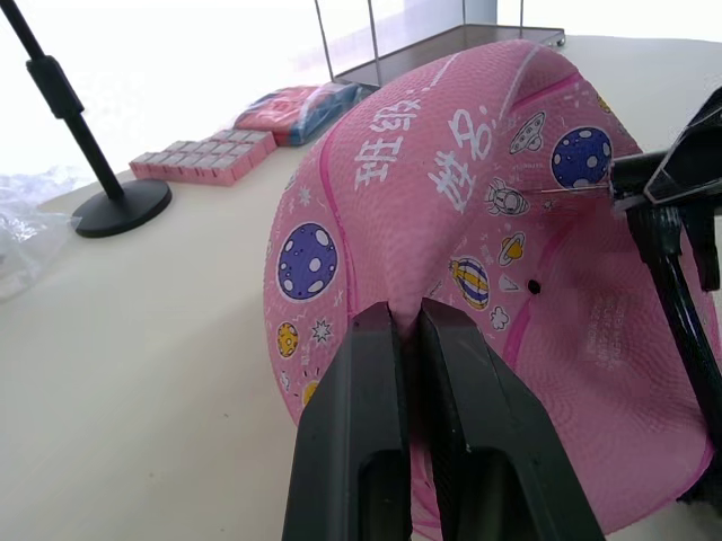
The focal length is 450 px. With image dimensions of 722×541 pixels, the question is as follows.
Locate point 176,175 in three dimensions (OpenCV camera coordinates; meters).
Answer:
(-0.201, -0.105, 0.489)

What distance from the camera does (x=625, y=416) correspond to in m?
0.14

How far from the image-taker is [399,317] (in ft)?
0.29

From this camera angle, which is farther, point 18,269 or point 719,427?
point 18,269

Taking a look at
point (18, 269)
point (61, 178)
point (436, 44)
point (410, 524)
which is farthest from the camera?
point (436, 44)

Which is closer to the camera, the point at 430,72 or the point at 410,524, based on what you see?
the point at 410,524

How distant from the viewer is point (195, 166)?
0.47m

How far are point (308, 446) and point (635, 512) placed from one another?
113 mm

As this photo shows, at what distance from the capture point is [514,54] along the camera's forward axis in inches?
5.26

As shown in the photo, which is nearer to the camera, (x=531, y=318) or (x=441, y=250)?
(x=441, y=250)

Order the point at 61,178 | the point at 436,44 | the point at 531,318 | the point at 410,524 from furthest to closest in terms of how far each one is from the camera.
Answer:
the point at 436,44
the point at 61,178
the point at 531,318
the point at 410,524

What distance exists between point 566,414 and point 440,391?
0.09 meters

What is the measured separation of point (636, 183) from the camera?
0.13 m

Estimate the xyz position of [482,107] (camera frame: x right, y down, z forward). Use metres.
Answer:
(0.032, -0.042, 0.114)

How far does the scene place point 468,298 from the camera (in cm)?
15.5

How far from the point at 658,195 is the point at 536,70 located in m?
0.06

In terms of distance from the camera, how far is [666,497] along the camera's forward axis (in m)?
0.12

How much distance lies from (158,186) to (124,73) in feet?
0.74

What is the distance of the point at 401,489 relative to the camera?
60 mm

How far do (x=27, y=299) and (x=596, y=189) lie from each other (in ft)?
1.33

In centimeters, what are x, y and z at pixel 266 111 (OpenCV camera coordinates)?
(-11.3, -19.6, 54.7)

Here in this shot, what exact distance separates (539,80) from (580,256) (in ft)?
0.23

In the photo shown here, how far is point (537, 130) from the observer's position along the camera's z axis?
16.8 centimetres
